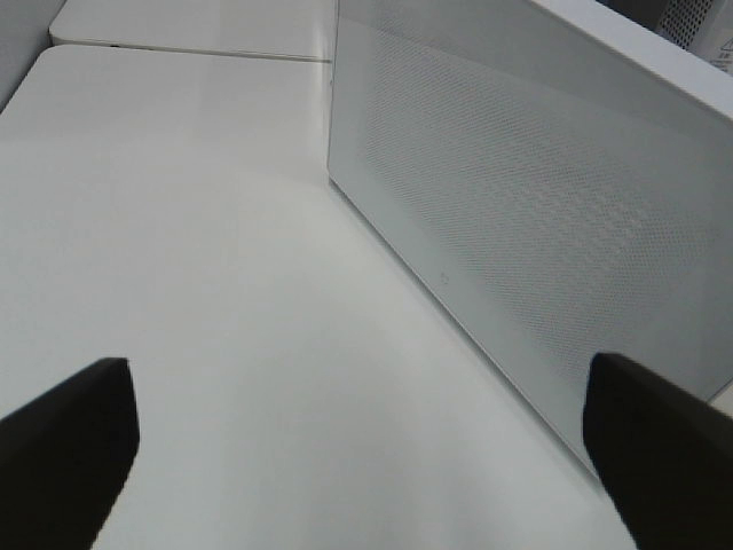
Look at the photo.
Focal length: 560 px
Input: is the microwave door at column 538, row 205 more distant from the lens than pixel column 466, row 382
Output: no
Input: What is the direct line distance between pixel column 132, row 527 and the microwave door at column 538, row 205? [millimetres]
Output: 285 millimetres
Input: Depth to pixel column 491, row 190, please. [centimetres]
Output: 34.0 centimetres
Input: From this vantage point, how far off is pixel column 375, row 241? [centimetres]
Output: 47.7 centimetres
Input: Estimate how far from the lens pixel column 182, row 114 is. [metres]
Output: 0.574 metres
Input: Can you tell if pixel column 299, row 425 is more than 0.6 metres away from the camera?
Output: no
